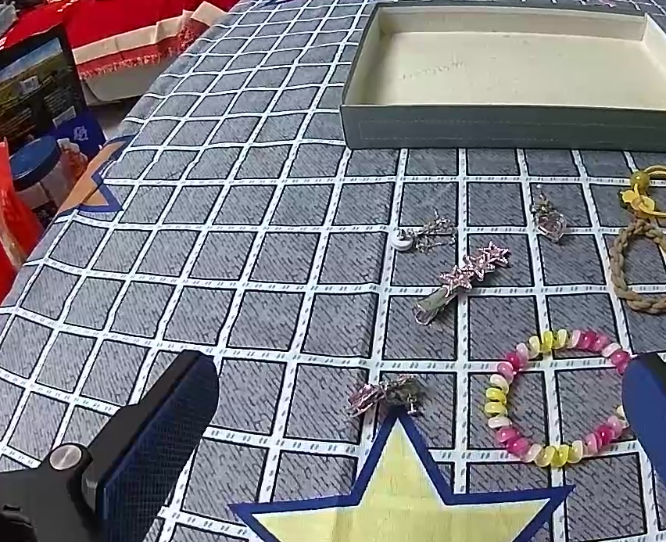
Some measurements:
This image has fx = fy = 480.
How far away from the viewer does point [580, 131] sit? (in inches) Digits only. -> 11.0
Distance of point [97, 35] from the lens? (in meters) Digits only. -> 1.200
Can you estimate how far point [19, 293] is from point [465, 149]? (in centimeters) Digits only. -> 32.3
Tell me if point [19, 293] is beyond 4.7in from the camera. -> Yes.
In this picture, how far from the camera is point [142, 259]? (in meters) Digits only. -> 0.293
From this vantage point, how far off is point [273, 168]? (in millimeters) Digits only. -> 329
